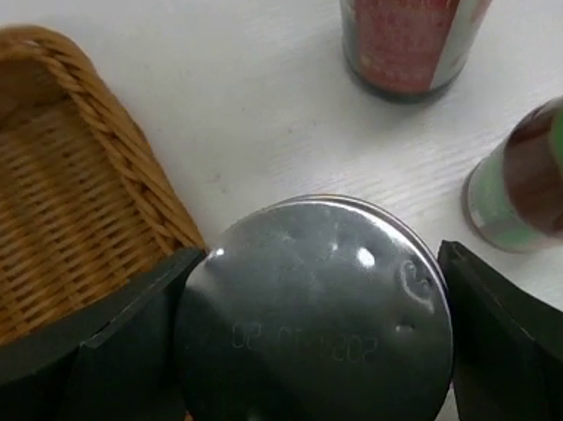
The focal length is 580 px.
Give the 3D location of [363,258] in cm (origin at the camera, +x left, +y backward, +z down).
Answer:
(-1.5, -10.9, 0.9)

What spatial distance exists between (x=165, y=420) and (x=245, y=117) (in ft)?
0.700

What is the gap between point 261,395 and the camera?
11.1 cm

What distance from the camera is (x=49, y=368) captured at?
0.256 feet

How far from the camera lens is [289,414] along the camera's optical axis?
0.360 ft

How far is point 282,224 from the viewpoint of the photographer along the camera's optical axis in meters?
0.113

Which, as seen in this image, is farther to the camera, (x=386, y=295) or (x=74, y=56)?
(x=74, y=56)

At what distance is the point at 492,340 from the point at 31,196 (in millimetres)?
274

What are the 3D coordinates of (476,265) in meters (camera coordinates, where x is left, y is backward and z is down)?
(-0.041, -0.120, 0.012)

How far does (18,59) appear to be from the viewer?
10.65 inches

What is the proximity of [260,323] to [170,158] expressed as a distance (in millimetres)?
216

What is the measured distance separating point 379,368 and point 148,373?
42 millimetres

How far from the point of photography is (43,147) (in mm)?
313

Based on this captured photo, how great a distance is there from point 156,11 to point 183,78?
0.143 feet

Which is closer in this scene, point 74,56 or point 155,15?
point 74,56

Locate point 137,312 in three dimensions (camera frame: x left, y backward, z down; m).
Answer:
(0.025, -0.105, 0.018)

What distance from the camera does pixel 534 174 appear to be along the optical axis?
0.180m

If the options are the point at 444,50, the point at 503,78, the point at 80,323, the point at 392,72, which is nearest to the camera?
the point at 80,323

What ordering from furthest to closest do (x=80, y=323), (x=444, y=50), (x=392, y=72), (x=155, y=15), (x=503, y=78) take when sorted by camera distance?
(x=155, y=15)
(x=503, y=78)
(x=392, y=72)
(x=444, y=50)
(x=80, y=323)

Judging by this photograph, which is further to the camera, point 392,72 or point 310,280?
point 392,72

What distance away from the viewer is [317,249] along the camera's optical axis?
11.0 centimetres

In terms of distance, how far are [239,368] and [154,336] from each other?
0.68 inches

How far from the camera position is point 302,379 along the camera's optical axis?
109mm
